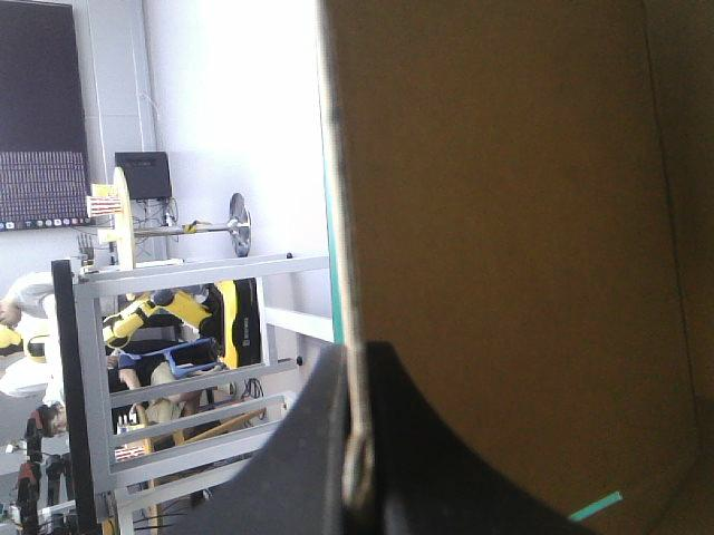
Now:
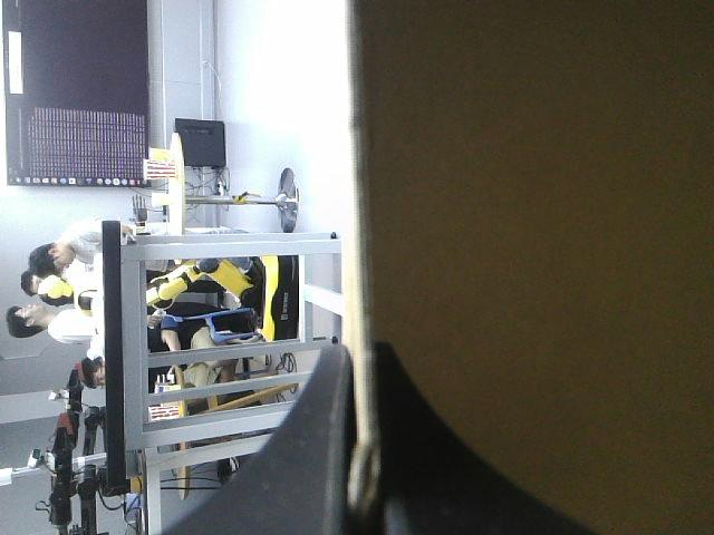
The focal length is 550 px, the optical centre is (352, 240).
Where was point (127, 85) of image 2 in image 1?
[62, 122]
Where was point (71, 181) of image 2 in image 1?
[10, 225]
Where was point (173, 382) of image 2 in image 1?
[136, 422]
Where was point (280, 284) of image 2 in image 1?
[239, 310]
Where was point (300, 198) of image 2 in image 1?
[252, 222]
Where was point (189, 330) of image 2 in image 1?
[147, 367]
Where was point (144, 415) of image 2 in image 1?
[110, 456]
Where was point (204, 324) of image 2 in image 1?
[163, 360]
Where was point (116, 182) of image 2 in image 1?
[58, 222]
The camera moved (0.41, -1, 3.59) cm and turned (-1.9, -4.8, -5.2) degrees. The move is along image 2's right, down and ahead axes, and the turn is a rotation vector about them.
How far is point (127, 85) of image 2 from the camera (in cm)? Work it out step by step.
In image 1: (62, 122)
Lens distortion: small
Without the rotation = (62, 122) rotated by (1.9, 4.8, 5.2) degrees = (128, 85)
Parallax in x = 128 - 127 = 1 px, too small to triangulate
Estimated depth ≈ 513.0 cm
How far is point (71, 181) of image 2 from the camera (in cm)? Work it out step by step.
In image 1: (10, 225)
Lens distortion: small
Without the rotation = (10, 225) rotated by (1.9, 4.8, 5.2) degrees = (74, 180)
Parallax in x = 74 - 71 = 3 px, too small to triangulate
Estimated depth ≈ 499.3 cm
